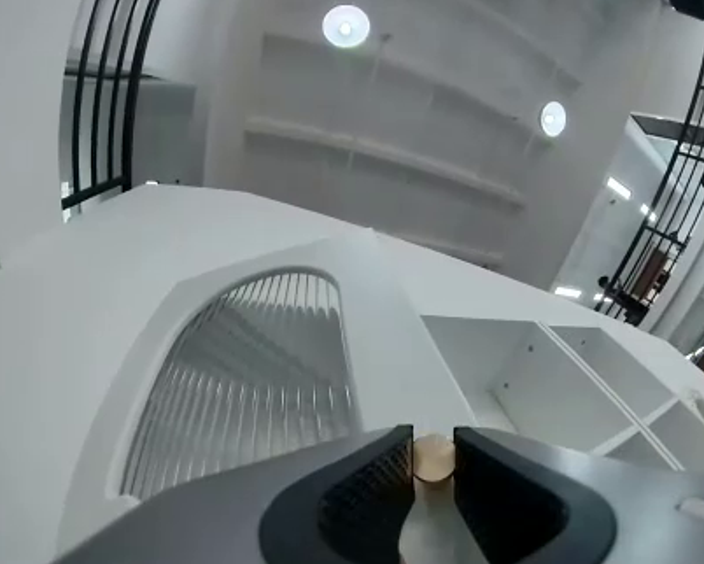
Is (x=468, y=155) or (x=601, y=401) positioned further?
(x=468, y=155)

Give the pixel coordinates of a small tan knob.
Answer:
(435, 458)

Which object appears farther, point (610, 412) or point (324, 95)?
point (324, 95)

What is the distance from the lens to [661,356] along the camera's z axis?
2.906ft

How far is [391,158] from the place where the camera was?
397.1cm

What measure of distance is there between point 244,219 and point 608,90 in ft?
19.464

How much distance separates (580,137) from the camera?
130.79 inches

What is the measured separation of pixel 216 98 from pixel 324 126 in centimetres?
154.5

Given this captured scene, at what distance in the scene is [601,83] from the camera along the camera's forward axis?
9.060ft

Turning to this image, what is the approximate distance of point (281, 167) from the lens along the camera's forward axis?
159.56 inches

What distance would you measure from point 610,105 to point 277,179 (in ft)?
19.124

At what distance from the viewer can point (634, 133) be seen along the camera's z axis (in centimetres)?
281.3

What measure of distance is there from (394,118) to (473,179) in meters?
1.682

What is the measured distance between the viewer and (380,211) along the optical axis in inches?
174.12

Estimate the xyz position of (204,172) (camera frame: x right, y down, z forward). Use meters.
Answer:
(-1.732, -1.239, 2.937)

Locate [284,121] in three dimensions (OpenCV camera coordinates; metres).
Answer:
(-1.082, -2.335, 3.734)

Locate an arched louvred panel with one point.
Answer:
[242, 377]

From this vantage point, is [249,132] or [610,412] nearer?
[610,412]

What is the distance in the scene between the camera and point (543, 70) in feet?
10.183
